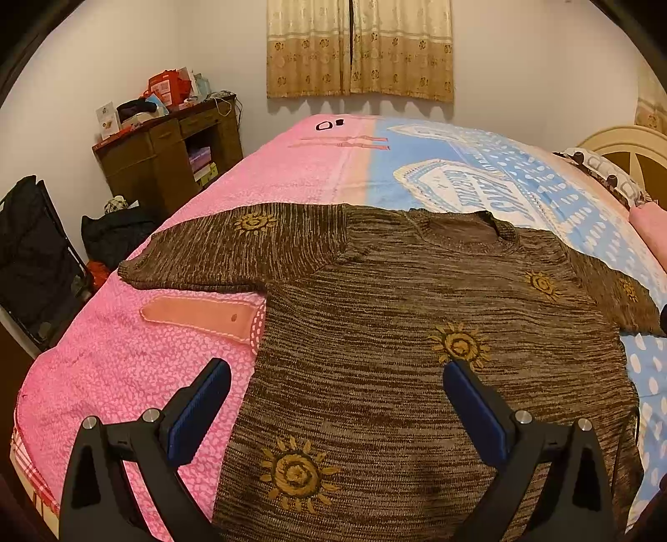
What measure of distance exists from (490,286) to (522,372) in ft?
0.327

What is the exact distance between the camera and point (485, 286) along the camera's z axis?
23.3cm

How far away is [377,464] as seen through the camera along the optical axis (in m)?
0.135

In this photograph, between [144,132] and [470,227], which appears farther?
[144,132]

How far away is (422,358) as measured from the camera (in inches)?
7.28

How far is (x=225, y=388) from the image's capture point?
98mm

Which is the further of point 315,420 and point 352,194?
point 352,194

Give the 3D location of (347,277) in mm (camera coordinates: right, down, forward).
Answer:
(12, -8, 241)

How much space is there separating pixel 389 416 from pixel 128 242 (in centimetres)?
163.9

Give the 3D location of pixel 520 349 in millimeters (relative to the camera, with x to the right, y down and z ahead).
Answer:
(164, 56, 178)

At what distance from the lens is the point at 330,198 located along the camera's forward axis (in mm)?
365

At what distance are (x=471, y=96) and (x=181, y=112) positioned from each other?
216.6cm

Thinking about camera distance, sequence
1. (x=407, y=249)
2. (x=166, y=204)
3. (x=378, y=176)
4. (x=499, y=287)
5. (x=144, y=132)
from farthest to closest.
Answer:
(x=166, y=204) → (x=144, y=132) → (x=378, y=176) → (x=407, y=249) → (x=499, y=287)

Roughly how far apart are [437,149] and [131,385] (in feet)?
2.682

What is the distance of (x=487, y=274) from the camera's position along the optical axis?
0.803 feet

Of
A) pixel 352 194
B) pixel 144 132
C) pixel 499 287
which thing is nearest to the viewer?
pixel 499 287

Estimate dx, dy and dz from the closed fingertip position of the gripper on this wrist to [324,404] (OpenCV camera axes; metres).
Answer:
(-0.007, 0.047, 0.034)

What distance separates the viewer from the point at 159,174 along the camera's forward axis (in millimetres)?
1134

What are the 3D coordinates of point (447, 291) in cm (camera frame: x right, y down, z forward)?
(10.8, 0.5, 22.9)

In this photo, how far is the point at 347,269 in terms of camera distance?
0.249 m

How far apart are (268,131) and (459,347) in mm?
2366

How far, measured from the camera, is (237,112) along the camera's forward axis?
1787 millimetres

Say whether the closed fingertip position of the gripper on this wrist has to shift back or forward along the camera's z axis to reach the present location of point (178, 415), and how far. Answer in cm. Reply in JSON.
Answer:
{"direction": "back", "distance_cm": 6.7}

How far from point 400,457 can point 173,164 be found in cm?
173.7

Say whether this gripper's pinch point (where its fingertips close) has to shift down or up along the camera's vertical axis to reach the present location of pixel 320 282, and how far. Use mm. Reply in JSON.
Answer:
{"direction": "up", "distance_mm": 38}

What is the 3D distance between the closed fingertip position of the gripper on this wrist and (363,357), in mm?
65

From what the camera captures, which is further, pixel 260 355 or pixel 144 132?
pixel 144 132
